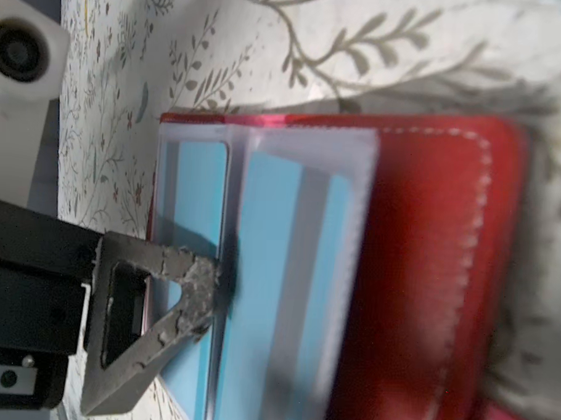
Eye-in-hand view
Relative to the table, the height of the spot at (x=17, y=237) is 65 mm.
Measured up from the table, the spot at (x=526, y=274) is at 0 mm.
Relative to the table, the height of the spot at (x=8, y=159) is 68 mm.
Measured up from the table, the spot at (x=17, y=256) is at 65 mm.
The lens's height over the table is 68 mm.
